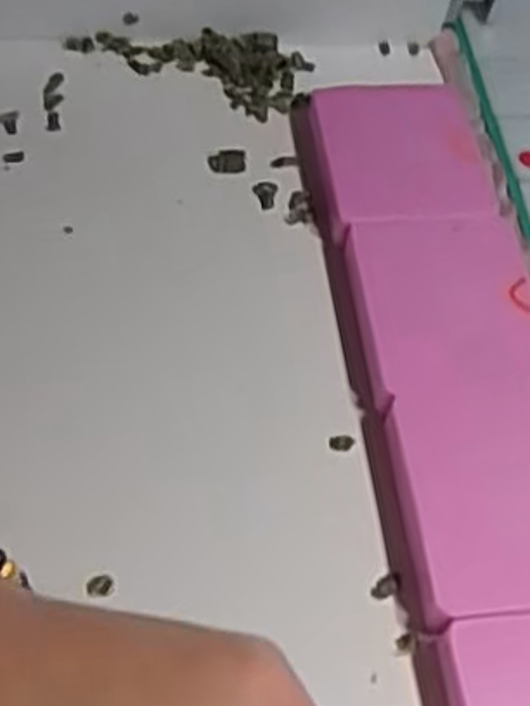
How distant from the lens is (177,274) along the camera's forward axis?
43.2cm

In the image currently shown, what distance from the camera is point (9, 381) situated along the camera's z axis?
441mm

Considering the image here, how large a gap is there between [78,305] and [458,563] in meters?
0.189

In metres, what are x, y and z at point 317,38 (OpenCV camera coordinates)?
(0.025, -0.151, 0.487)

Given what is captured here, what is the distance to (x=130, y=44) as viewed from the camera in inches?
18.64

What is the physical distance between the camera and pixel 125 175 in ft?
1.448

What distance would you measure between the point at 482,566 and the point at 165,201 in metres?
0.199

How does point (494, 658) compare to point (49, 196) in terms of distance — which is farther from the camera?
point (49, 196)

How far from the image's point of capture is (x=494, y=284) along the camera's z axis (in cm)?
40.1

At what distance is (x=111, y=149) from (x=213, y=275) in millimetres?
77

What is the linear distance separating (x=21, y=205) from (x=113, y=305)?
57 mm

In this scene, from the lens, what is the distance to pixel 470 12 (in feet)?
1.621

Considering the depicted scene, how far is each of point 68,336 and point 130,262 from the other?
41 mm

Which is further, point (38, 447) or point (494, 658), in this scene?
point (38, 447)

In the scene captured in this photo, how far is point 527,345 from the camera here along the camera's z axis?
389mm

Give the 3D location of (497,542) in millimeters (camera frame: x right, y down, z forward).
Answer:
(76, 61, 348)

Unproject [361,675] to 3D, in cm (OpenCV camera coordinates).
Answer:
(3.0, 10.0, 34.2)

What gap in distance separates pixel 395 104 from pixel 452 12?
7.2 cm

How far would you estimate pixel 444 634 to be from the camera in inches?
13.22

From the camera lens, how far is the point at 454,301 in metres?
0.394
